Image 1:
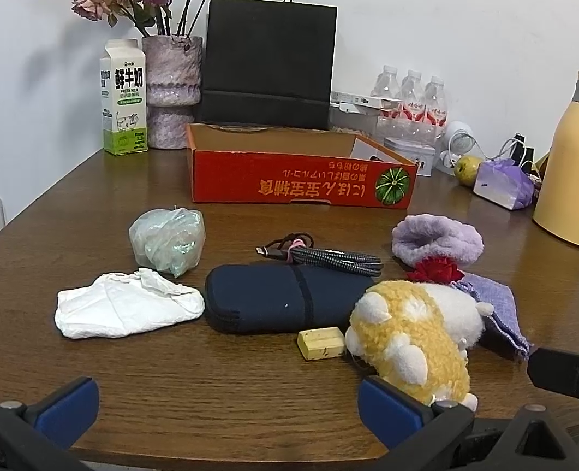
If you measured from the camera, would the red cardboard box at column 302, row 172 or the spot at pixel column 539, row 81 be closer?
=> red cardboard box at column 302, row 172
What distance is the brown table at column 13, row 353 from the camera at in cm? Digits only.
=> 23.2
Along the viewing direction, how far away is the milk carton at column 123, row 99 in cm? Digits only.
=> 71.1
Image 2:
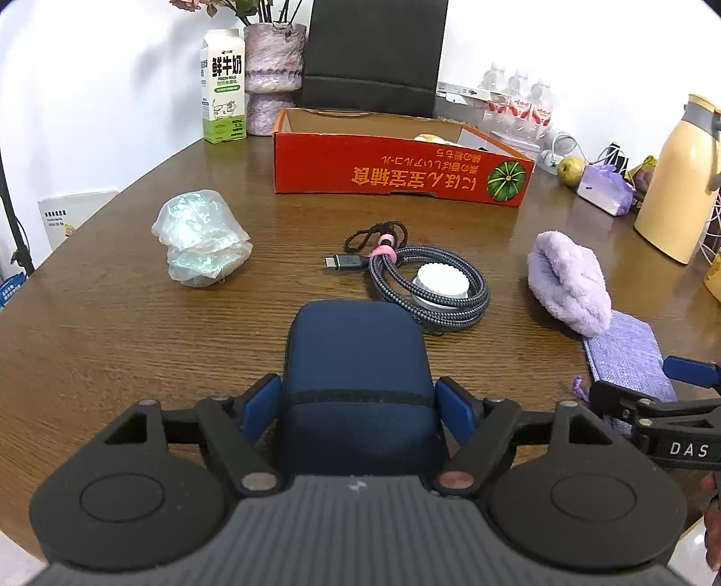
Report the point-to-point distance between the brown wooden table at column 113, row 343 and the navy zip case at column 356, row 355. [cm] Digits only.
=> 15.8
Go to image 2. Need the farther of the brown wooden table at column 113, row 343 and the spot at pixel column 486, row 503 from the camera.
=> brown wooden table at column 113, row 343
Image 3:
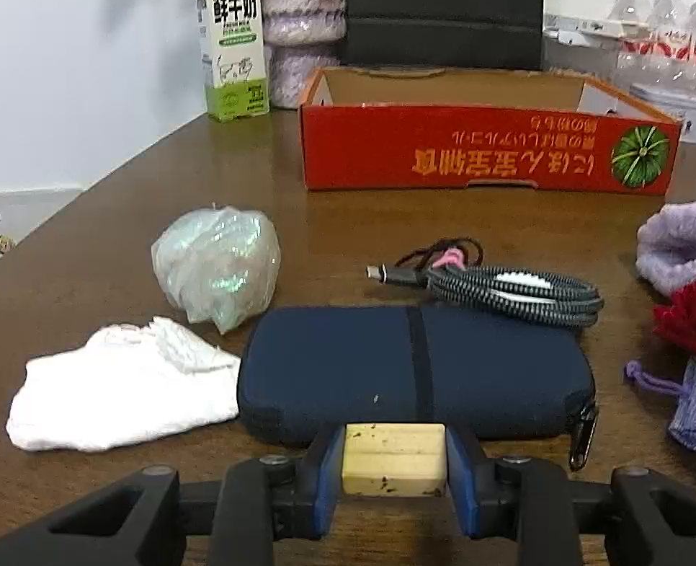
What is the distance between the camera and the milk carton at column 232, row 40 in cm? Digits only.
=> 64.5
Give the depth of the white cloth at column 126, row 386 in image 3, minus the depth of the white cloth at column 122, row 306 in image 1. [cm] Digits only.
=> -6.7
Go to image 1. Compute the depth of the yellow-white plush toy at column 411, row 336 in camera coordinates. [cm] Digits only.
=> 23.5
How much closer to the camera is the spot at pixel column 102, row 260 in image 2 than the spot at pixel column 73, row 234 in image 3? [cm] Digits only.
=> 15.7
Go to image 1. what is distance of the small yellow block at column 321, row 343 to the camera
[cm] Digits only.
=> 27.8
